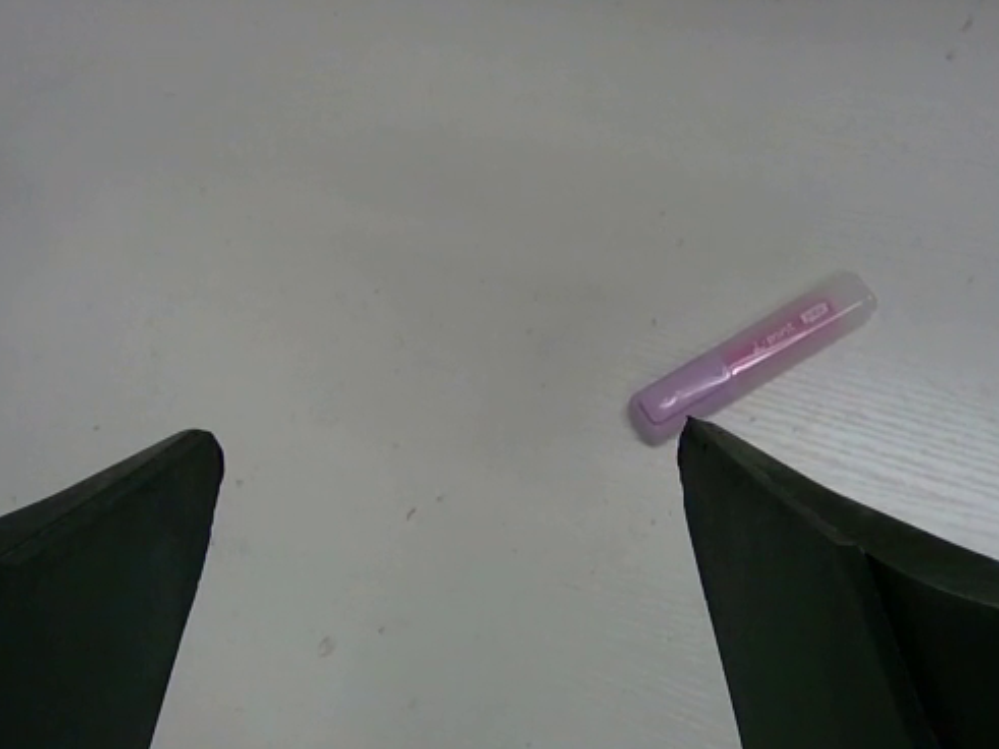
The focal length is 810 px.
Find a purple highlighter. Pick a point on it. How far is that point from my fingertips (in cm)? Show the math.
Where the fingertips would meet: at (447, 443), depth ≈ 14.9 cm
Purple highlighter: at (835, 308), depth ≈ 35.4 cm
Forward = object depth − fingertip depth = 35.4 − 14.9 = 20.5 cm
Right of the fingertips ≈ 16.4 cm
Down from the fingertips ≈ -3.3 cm
Total distance = √(forward² + right² + down²) = √(20.5² + 16.4² + (-3.3)²) = 26.5 cm
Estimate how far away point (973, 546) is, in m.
0.32
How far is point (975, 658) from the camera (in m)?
0.06
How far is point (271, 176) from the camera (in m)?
0.46
